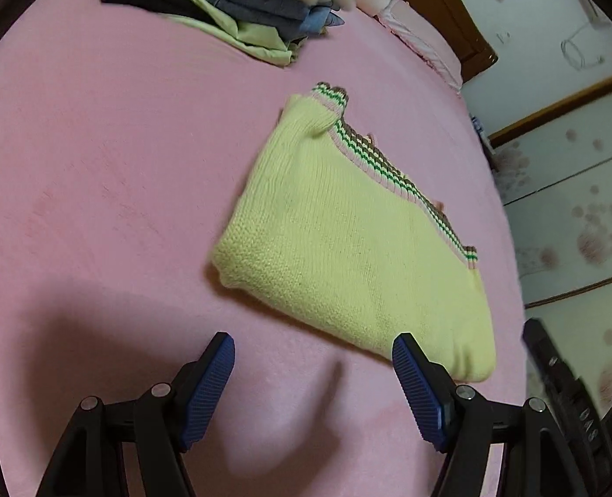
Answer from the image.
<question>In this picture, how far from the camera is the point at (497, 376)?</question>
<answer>29.7 cm or so.</answer>
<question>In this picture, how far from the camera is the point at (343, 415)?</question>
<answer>13.4 cm or so.</answer>
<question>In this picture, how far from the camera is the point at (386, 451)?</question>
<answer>13.9 cm or so.</answer>
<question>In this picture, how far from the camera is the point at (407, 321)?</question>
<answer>17.9 cm or so.</answer>
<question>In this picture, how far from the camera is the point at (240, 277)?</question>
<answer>11.4 cm or so.</answer>
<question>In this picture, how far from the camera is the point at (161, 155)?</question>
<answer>12.8 cm or so.</answer>
